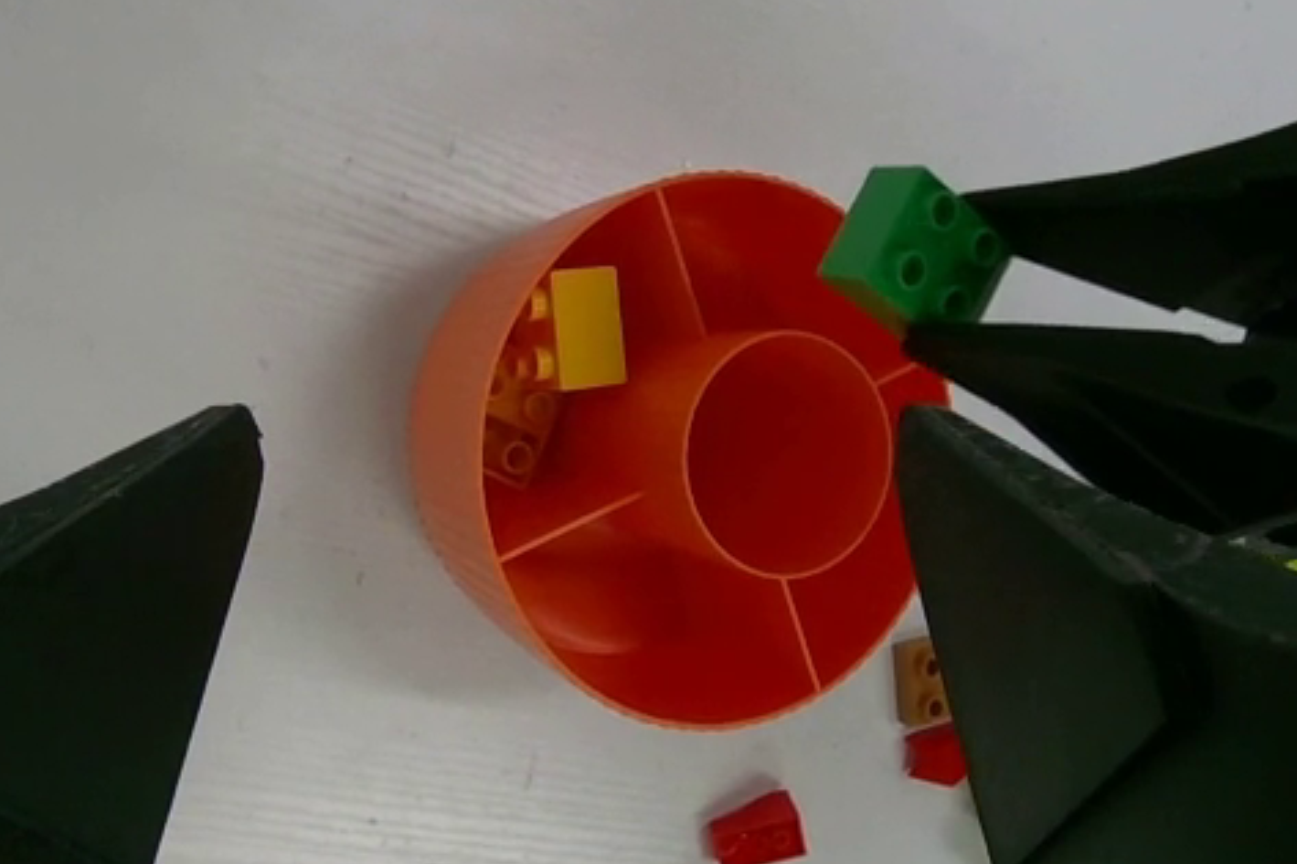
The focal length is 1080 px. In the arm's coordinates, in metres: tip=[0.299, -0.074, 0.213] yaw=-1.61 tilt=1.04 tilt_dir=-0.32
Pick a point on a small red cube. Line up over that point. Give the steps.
Small red cube: at (763, 832)
Going straight down, the gripper lands at: (313, 420)
Offset right in the image ≈ 0.159 m
Offset up in the image ≈ -0.148 m
Image right, in the arm's axes = (cos(yaw), sin(yaw)) = (cos(-1.61), sin(-1.61)) = (-0.039, -0.999)
Image up, in the arm's axes = (-sin(yaw), cos(yaw)) = (0.999, -0.039)
Move = offset right × image right + offset up × image up = 0.159 × (-0.039, -0.999) + (-0.148) × (0.999, -0.039) = (-0.154, -0.153) m
Target = tip + move = (0.299, -0.074) + (-0.154, -0.153) = (0.145, -0.227) m
Length of the move = √((-0.154)² + (-0.153)²) = 0.217 m
Lined up already (within 0.02 m)? 0.217 ≥ 0.02, so no
